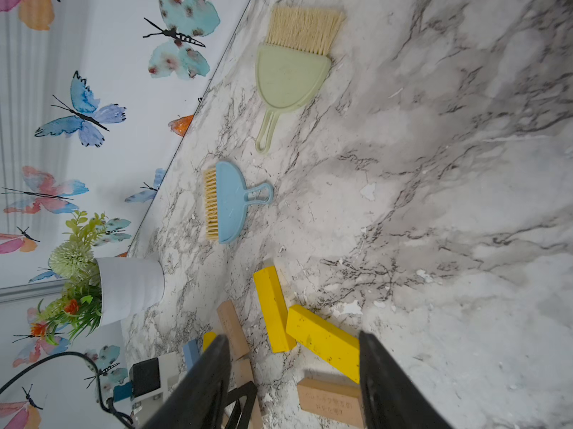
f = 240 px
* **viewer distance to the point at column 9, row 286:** 0.690 metres
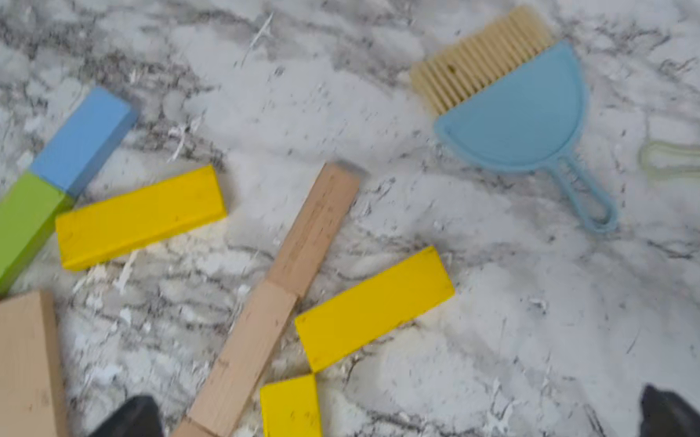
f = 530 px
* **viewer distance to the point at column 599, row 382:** 0.322 metres
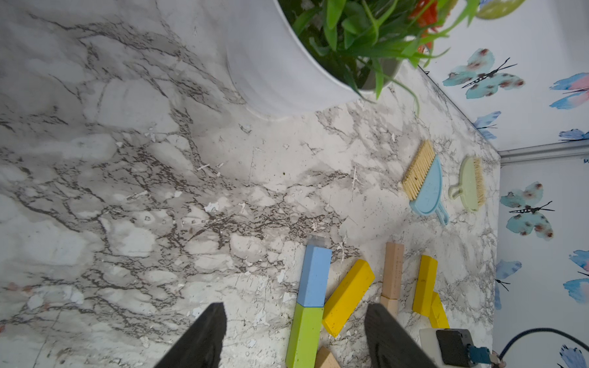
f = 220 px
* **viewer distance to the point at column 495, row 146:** 0.656 metres
